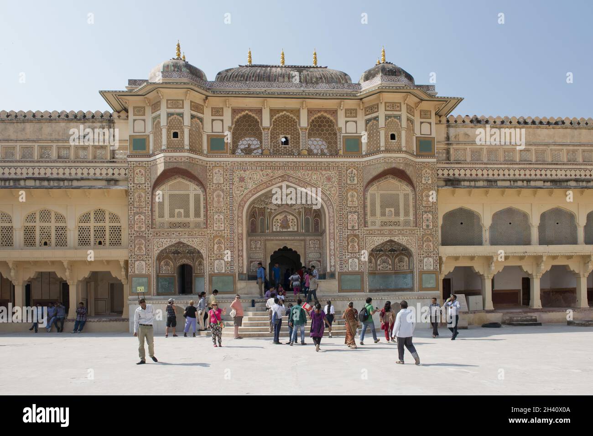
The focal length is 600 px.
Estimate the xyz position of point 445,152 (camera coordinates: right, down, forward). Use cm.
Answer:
(570, -252, 2280)

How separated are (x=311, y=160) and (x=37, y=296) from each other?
12.1m

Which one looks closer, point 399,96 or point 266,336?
point 266,336

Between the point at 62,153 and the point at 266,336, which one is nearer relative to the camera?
the point at 266,336

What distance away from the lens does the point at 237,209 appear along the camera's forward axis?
2102 cm

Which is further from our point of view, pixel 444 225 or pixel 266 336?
pixel 444 225

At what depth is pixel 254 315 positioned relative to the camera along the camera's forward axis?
738 inches

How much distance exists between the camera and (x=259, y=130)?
21.9 meters

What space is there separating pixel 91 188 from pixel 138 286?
3783 millimetres

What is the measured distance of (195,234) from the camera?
2067 cm

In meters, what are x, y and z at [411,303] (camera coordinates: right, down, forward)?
(4.03, 3.00, 20.91)

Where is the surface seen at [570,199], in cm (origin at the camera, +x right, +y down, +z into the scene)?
(1062, -72, 2309)

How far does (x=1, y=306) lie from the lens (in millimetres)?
22766

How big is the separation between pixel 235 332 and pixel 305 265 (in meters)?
5.86

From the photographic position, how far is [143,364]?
1170 centimetres

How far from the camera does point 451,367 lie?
11039 millimetres

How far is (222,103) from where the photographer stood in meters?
21.4

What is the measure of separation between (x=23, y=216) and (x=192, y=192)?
6.20 meters

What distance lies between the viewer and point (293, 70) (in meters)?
22.8

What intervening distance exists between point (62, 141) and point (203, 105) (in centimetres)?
534

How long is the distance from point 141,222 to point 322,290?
669 cm
